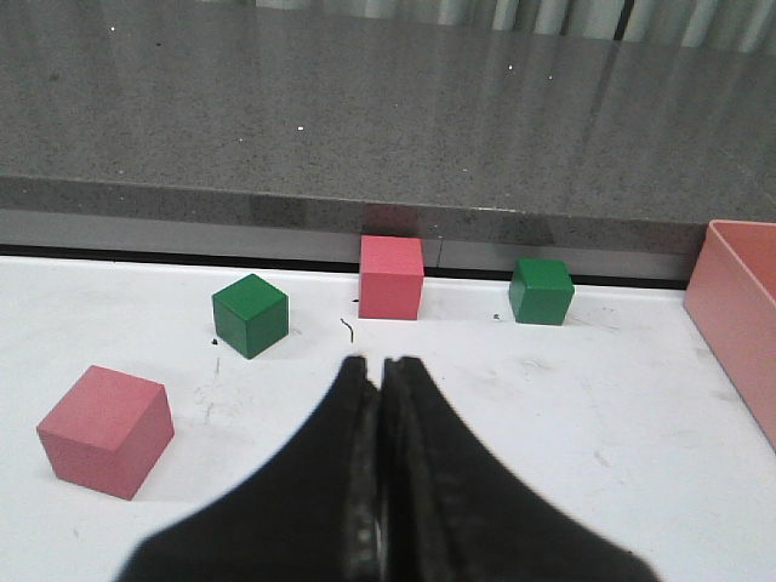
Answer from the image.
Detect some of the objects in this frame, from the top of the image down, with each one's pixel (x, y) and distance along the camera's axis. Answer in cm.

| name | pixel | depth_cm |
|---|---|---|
| red block | [392, 273] | 55.6 |
| red box | [731, 290] | 56.2 |
| green block | [541, 291] | 58.1 |
| green block | [250, 314] | 51.4 |
| red block | [109, 431] | 40.0 |

